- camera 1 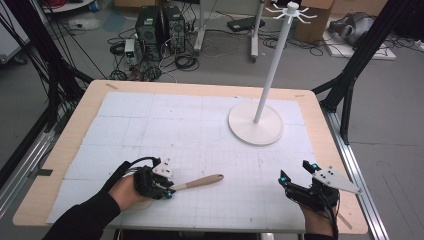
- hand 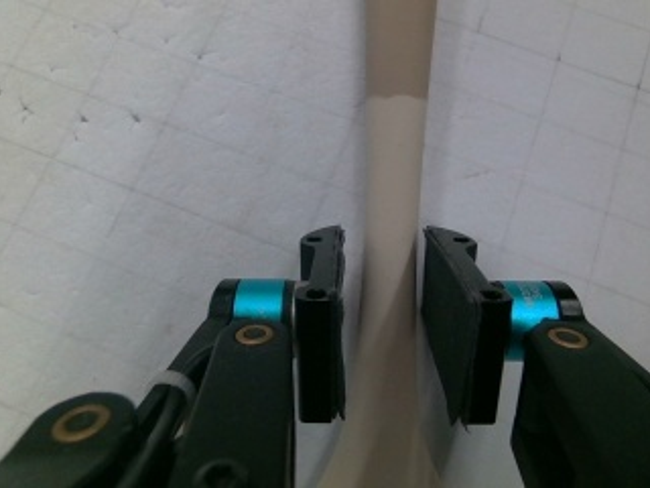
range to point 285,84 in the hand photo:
0.124 m.
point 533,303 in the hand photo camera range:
0.076 m.
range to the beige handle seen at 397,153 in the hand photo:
0.106 m.
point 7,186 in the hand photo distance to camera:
0.119 m.
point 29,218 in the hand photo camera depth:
0.118 m.
